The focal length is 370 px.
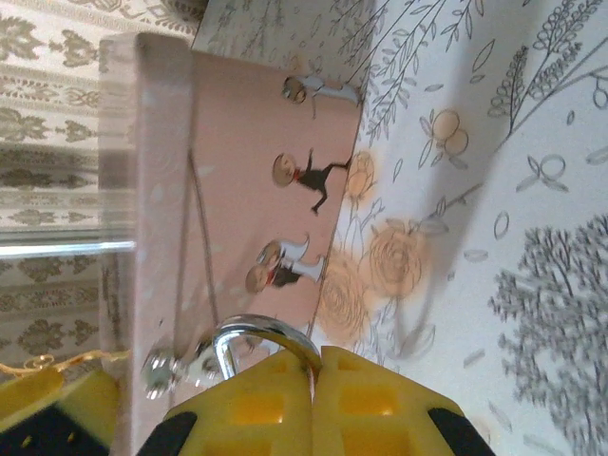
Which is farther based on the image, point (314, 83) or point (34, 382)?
point (34, 382)

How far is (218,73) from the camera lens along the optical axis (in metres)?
0.12

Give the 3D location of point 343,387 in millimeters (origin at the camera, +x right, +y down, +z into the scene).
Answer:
(7, 31, 71)

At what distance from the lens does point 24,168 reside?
1.697 feet

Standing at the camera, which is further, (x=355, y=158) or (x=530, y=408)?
(x=355, y=158)

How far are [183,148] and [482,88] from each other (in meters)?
0.09

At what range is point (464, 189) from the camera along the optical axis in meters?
0.12

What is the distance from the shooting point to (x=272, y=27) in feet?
0.72

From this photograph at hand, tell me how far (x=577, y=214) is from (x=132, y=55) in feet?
0.43

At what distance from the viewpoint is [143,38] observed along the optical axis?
110mm

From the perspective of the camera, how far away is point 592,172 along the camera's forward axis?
0.09 metres

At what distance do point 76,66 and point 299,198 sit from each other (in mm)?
348

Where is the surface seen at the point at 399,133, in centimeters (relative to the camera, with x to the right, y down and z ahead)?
(3.5, -3.5, 13.9)

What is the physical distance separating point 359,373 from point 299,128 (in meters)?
0.10

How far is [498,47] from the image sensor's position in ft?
0.35

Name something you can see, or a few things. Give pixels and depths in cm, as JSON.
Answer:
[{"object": "shiny hasp", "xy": [157, 371], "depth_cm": 14.7}, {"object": "padlock", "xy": [271, 331], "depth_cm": 8.2}]

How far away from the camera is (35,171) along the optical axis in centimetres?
52.8
